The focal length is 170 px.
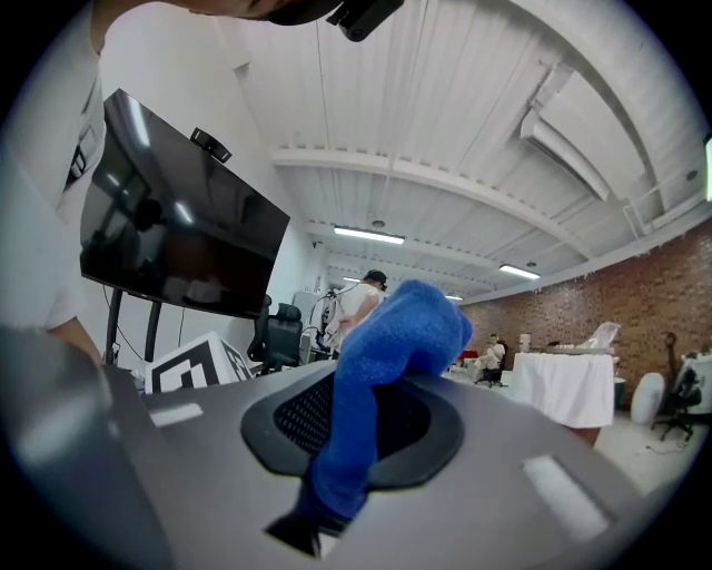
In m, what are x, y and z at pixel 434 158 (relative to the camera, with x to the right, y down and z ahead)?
(0.856, -1.355, 1.534)

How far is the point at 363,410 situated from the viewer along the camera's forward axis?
0.070 m

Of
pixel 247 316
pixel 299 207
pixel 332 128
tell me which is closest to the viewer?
pixel 247 316

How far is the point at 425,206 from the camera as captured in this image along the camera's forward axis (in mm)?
2329

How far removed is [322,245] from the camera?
420.0cm

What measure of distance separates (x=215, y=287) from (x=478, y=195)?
258.0cm

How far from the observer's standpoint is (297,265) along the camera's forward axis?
3.338 metres

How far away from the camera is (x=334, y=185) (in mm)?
2273

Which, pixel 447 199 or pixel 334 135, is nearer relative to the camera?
pixel 334 135

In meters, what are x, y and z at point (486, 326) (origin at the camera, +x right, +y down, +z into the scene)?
(3.898, 1.406, 4.243)

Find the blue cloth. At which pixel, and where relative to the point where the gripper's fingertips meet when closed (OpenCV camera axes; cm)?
(392,334), offset (2.2, -2.9, -3.5)

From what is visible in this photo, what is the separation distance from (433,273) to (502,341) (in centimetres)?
263.5

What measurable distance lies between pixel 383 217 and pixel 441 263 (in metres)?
2.109

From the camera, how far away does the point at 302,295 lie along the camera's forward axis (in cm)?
333.7

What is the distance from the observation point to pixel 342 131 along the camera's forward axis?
1.432 m

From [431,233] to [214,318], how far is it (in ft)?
11.390

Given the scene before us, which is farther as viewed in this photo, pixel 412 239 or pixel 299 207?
pixel 412 239

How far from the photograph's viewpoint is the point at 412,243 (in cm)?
333.3
